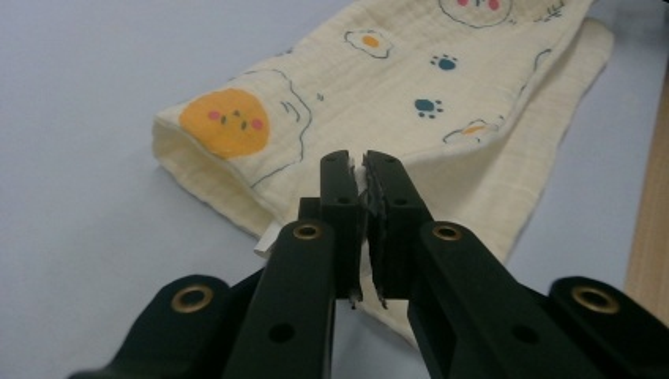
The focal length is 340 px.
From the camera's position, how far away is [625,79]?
0.248 m

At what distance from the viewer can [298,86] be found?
0.605 ft

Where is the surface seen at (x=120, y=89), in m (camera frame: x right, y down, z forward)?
(-0.117, -0.055, 0.185)

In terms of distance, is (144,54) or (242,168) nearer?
(242,168)

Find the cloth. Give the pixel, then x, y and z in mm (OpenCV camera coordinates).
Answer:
(379, 87), at (26, -60, 201)

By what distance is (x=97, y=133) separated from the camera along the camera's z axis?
0.166 m

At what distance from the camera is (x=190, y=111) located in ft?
0.461

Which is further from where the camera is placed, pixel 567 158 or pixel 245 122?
pixel 567 158

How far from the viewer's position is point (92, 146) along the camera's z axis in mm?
161

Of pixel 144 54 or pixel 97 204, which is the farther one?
pixel 144 54

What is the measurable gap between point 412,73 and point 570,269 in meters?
0.137

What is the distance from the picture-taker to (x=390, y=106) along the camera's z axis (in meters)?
0.194

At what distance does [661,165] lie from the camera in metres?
0.196

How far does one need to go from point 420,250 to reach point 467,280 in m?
0.014

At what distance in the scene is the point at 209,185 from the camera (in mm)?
147

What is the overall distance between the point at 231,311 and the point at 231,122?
0.106 m

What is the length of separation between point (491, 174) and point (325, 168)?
109mm

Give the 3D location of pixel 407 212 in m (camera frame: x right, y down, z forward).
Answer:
(0.017, 0.005, 0.081)
